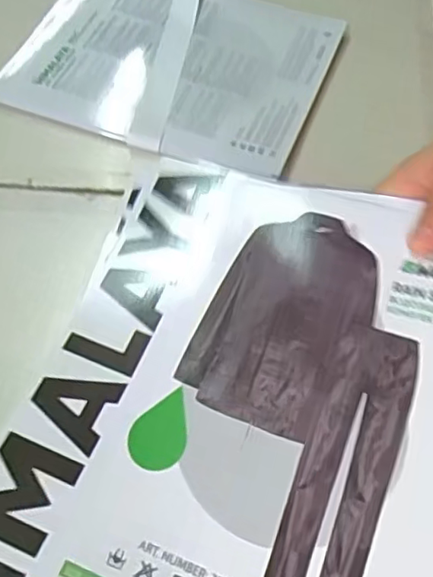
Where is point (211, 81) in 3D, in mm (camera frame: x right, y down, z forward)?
(-5, -198, 563)

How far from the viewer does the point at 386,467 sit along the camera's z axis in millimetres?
292

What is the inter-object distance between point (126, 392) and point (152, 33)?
41.3cm

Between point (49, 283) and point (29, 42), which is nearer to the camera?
point (49, 283)

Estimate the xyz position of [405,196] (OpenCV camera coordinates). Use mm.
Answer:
(108, -53, 338)

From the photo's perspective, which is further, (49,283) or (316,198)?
(49,283)

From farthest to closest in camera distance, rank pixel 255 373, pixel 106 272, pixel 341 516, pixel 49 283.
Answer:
pixel 49 283
pixel 106 272
pixel 255 373
pixel 341 516

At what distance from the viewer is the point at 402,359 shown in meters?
0.309

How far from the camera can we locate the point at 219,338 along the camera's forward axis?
331mm

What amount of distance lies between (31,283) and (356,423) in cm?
30.1

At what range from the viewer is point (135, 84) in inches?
22.29

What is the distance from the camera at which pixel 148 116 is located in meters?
0.550

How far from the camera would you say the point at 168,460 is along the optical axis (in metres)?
0.310

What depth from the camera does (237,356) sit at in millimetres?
326

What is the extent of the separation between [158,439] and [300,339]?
88 millimetres

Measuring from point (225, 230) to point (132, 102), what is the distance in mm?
258

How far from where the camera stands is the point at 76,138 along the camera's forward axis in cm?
55.8

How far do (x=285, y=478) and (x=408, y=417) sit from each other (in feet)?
0.215

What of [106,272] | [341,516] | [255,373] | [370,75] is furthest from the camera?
[370,75]

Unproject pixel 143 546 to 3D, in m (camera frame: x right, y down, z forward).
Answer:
(-0.033, 0.115, 0.293)

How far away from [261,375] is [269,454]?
0.127 ft

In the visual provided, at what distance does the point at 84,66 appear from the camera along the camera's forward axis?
1.903ft
